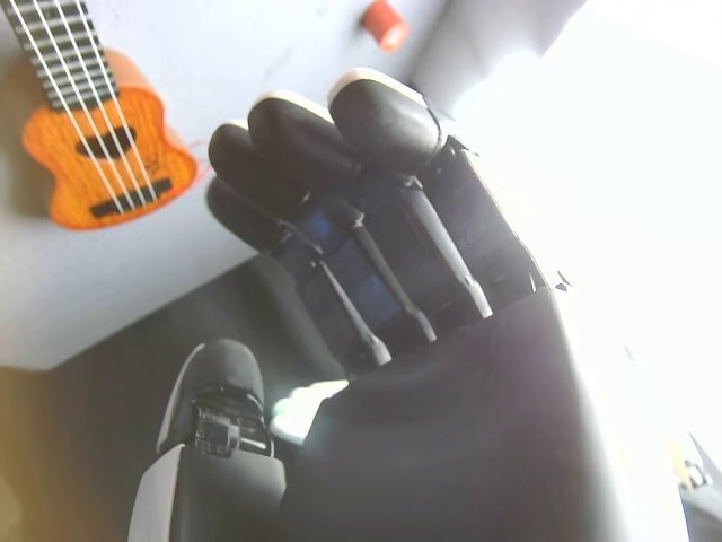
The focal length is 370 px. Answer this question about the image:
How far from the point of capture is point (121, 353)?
0.552 meters
